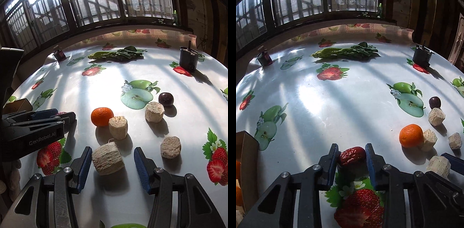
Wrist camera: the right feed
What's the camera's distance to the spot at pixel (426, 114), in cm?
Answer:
Roughly 15.5 cm from the viewpoint.
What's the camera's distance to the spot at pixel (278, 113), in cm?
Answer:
Roughly 16.6 cm from the viewpoint.
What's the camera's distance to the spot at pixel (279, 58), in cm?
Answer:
Roughly 35.7 cm from the viewpoint.
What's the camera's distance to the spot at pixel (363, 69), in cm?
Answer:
Roughly 23.3 cm from the viewpoint.
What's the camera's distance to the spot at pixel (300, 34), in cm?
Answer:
Roughly 36.3 cm from the viewpoint.
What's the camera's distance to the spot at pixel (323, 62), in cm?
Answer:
Roughly 26.9 cm from the viewpoint.
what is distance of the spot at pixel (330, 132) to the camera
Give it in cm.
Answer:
About 14.1 cm.
